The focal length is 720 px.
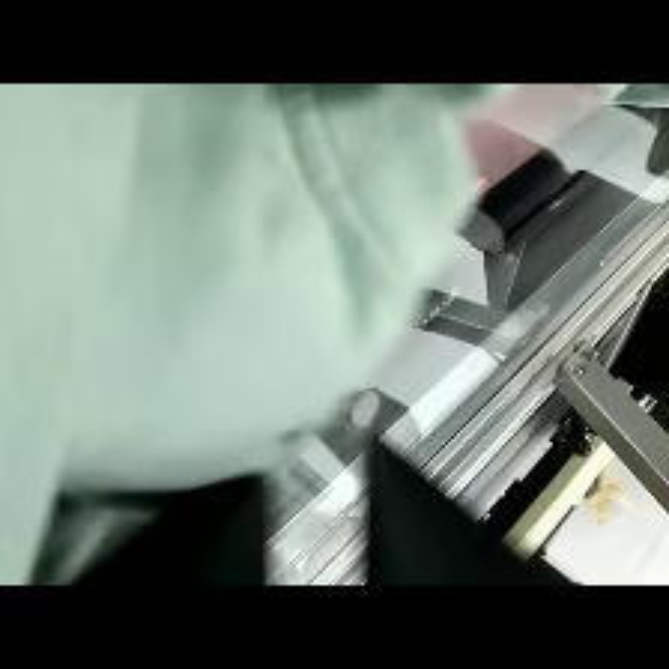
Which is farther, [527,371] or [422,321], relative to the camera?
[527,371]

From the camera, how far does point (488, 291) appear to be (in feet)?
1.176

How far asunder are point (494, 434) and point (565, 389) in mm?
60

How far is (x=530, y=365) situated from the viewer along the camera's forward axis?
447 millimetres

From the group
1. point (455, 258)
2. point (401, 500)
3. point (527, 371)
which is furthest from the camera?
point (527, 371)

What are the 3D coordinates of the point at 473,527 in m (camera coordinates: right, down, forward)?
(0.027, 0.030, 0.120)

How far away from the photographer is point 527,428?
565mm

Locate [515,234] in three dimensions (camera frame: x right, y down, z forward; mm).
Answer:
(100, -55, 354)

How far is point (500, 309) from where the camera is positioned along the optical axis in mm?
371

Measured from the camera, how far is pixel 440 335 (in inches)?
13.17

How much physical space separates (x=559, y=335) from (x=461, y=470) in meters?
0.121

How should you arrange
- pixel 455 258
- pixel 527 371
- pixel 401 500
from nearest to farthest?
pixel 401 500 < pixel 455 258 < pixel 527 371

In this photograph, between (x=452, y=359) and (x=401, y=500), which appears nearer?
(x=401, y=500)

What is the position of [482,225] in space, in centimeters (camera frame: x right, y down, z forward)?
(7.6, -5.4, 32.0)

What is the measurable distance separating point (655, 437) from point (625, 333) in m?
0.156

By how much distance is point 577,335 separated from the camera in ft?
1.524

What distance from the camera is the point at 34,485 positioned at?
5.65 inches

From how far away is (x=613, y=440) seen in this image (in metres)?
0.421

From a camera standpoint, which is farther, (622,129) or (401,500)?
(622,129)

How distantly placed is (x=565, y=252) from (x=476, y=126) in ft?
0.557

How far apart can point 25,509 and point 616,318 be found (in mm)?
455

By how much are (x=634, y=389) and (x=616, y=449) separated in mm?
213

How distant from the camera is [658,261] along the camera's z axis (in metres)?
0.523
